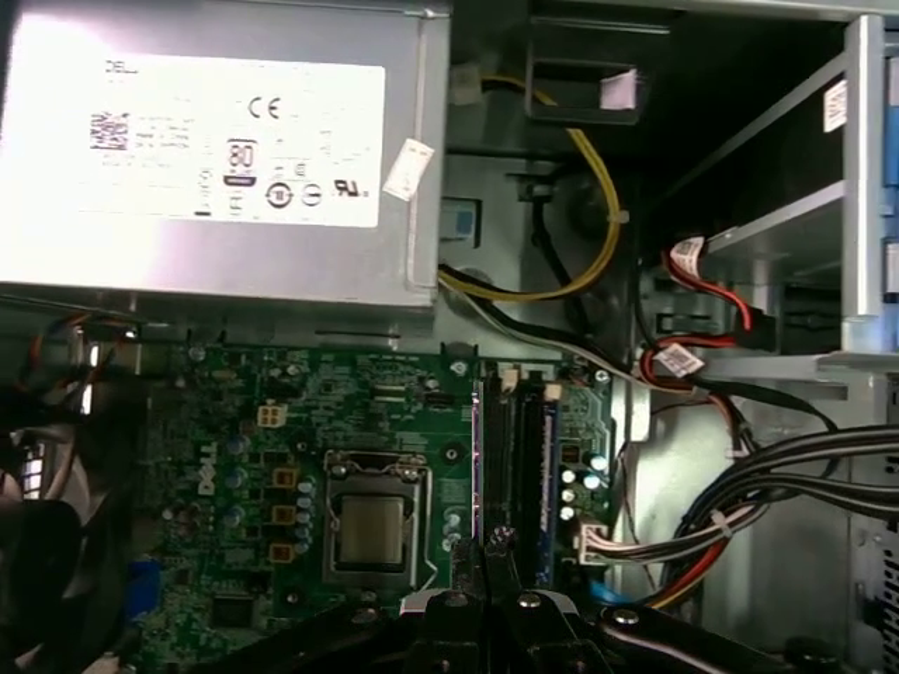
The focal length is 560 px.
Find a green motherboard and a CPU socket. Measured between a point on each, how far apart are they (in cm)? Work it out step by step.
Green motherboard: pixel (306, 483), depth ~ 27.2 cm
CPU socket: pixel (379, 492), depth ~ 27.6 cm
Difference across the image ~ 3.6 cm
Depth difference = 27.6 - 27.2 = 0.4 cm
Straight-line distance = sqrt(difference across the image**2 + depth difference**2) = sqrt(3.6**2 + 0.4**2) = 3.6 cm
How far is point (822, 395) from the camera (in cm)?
24.6
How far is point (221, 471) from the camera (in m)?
0.279
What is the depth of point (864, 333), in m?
0.142
